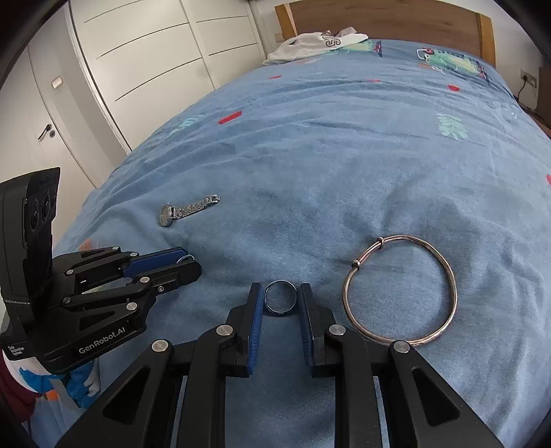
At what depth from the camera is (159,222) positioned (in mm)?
196

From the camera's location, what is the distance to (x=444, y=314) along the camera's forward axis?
0.268 ft

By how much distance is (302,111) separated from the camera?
26.4 centimetres

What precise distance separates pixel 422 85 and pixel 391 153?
37.7 cm

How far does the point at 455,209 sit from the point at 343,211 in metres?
0.086

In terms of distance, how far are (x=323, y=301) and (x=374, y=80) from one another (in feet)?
1.570

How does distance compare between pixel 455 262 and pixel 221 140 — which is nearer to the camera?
pixel 455 262

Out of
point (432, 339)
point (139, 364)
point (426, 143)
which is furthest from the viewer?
point (426, 143)

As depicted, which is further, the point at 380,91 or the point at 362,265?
the point at 380,91

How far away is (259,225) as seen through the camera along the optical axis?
15.1cm

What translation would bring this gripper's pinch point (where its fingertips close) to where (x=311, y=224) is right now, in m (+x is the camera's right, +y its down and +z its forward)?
(0.019, -0.043, 0.010)

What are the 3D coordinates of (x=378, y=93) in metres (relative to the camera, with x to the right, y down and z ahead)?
(0.170, -0.246, 0.280)

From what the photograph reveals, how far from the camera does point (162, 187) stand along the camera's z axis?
234mm

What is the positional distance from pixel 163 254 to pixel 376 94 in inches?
15.00

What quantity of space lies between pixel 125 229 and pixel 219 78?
1.413m

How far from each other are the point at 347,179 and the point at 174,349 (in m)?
0.156

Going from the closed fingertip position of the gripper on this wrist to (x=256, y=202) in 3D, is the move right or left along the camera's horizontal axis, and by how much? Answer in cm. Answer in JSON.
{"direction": "left", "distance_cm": 2.1}

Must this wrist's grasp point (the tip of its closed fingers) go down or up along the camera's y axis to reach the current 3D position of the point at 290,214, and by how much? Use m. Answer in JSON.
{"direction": "up", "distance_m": 0.051}

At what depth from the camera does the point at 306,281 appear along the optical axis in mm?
117

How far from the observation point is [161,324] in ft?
0.410

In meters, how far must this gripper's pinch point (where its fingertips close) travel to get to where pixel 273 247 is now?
0.030

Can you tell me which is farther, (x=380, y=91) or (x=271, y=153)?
(x=380, y=91)

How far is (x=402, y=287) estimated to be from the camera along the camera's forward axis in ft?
0.325

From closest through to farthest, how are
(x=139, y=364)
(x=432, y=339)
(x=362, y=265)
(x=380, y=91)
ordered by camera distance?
(x=139, y=364) → (x=432, y=339) → (x=362, y=265) → (x=380, y=91)

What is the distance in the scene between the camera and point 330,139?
0.648 ft

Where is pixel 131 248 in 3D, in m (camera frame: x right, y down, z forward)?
(-0.158, 0.014, 0.185)

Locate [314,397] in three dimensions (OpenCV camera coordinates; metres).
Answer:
(0.016, 0.076, 0.077)
